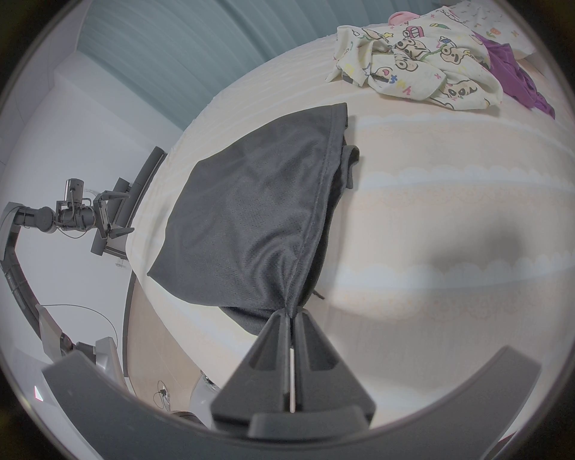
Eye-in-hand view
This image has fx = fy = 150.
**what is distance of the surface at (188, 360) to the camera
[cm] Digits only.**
14.6

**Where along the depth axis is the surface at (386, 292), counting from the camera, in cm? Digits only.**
8.3

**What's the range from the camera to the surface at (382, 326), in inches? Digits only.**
3.0

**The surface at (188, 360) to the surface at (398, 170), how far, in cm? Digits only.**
31.5

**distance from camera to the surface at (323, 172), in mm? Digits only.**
120

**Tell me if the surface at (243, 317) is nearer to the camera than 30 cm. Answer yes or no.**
yes

